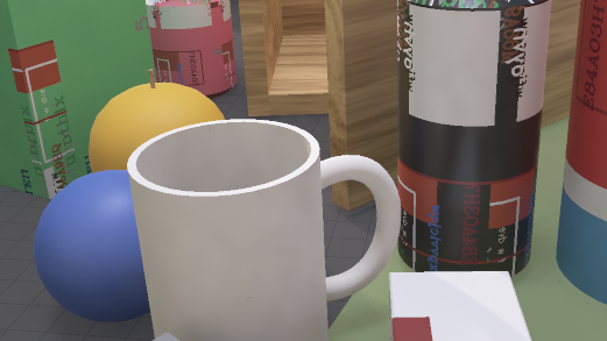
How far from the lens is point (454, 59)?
0.955 feet

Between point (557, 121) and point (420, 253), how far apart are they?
23.4 centimetres

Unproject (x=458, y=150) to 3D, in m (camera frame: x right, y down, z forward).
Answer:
(0.065, -0.008, 0.307)

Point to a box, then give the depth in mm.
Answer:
(36, 22), 420 mm

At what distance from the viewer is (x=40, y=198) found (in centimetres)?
45.7

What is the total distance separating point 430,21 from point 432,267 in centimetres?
11.3

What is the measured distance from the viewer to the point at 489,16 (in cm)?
28.1

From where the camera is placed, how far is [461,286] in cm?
28.7

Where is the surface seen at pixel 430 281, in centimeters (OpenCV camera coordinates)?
(5.0, 4.4, 29.2)

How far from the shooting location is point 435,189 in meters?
0.319

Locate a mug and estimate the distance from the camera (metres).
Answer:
[249,244], 0.246 metres

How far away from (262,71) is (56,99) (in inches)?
6.22

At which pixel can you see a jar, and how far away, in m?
(191, 28), 0.576 m

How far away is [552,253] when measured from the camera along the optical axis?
0.364 meters

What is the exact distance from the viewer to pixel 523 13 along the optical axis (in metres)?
0.284

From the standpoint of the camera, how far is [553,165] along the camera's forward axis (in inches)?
17.89
